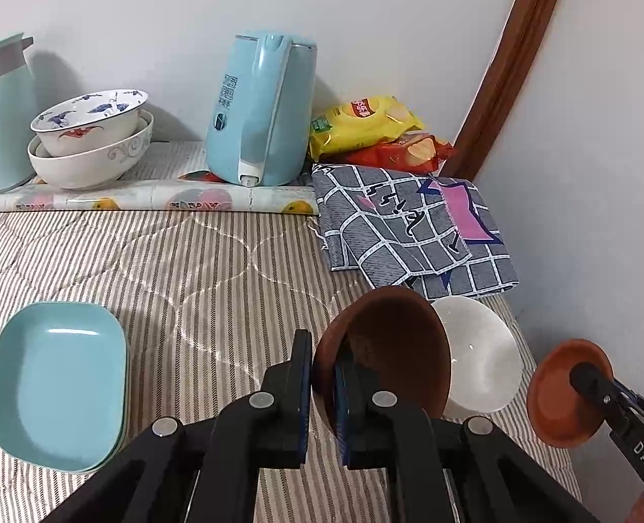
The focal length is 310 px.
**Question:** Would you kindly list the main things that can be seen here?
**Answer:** There are bowls, square dishes, a kettle, snack packets, a folded cloth, a round brown object and black robot grippers on or around a striped cloth.

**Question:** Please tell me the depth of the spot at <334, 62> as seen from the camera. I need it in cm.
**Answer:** 43.5

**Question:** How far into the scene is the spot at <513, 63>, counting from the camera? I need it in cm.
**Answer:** 42.1

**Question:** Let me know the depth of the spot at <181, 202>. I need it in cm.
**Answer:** 33.8

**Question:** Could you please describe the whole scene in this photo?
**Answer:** A black gripper reaches over a striped, quilted cloth and is at a brown bowl, with a white bowl just beside it. Light blue square dishes sit on the left, while patterned white bowls, a light blue kettle, snack packets and a folded patterned cloth are arranged along the back. A second dark gripper with a round brown object is visible at the right edge.

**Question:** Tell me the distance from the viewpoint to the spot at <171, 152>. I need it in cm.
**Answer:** 43.3

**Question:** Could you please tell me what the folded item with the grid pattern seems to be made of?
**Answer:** Woven fabric

